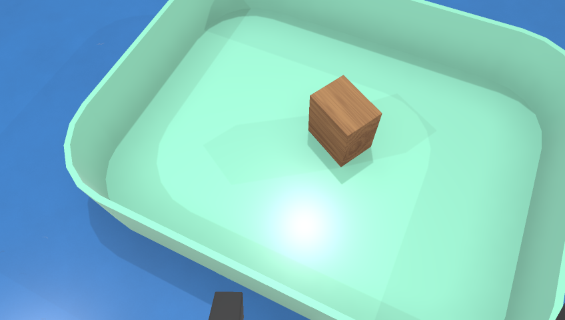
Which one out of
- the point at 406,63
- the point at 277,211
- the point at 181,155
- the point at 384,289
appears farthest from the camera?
the point at 406,63

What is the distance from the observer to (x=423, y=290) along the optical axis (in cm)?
26.5

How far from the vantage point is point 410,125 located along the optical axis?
32.3 cm

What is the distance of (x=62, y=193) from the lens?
1.014ft

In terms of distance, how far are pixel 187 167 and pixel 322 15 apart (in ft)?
0.604

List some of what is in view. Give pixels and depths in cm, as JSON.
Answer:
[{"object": "bin", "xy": [312, 221], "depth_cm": 28.9}, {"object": "block", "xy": [342, 120], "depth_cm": 27.2}]

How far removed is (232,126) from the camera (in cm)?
32.8

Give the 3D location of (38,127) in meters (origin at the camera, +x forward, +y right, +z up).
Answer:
(0.338, -0.205, 0.027)

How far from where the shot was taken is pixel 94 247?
0.947 feet

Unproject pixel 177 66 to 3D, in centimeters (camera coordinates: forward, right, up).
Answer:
(35.9, -9.4, 8.4)

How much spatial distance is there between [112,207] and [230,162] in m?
0.099

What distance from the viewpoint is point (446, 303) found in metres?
0.261

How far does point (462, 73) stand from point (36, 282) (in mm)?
370

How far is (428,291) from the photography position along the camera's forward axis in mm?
265

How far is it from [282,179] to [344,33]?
0.158 meters

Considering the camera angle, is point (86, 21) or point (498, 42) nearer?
point (498, 42)

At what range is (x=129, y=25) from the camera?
0.389 m

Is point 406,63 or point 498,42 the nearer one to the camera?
point 498,42
